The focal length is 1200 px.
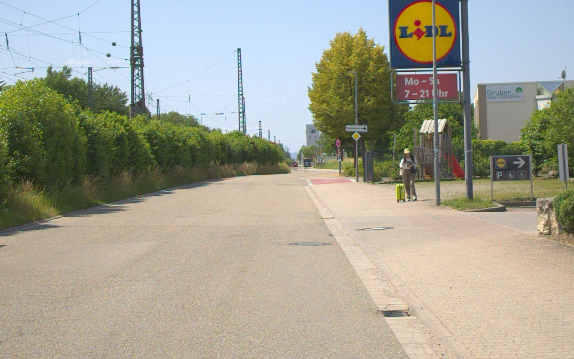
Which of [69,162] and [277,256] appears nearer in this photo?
[277,256]

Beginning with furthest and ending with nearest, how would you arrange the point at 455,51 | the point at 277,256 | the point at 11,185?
the point at 455,51 → the point at 11,185 → the point at 277,256

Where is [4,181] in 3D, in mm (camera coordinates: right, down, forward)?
(-6316, 46, 26828)

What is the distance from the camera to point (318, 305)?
43.4ft

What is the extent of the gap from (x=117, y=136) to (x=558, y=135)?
17.1m

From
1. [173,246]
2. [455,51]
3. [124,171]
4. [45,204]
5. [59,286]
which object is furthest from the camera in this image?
[124,171]

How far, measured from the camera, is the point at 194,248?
21616 millimetres

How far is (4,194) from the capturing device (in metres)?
27.0

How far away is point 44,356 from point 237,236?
1523 cm

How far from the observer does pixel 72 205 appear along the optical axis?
33262 millimetres

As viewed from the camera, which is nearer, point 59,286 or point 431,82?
point 59,286

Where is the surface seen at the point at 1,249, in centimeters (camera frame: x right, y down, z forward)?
(-504, 123, 2125)

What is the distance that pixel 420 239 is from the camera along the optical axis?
22.8m

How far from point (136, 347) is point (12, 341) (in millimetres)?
1175

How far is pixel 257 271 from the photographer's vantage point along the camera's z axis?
17.2 m

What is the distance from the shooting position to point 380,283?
1548cm

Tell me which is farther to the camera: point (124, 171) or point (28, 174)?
point (124, 171)

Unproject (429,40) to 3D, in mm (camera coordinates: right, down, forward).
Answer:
(3892, -3781, 32904)

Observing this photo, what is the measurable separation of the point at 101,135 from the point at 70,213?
1035cm

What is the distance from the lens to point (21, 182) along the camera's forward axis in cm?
3142

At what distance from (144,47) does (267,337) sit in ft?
216

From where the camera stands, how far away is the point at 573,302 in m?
12.4

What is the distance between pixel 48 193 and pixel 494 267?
1864 centimetres
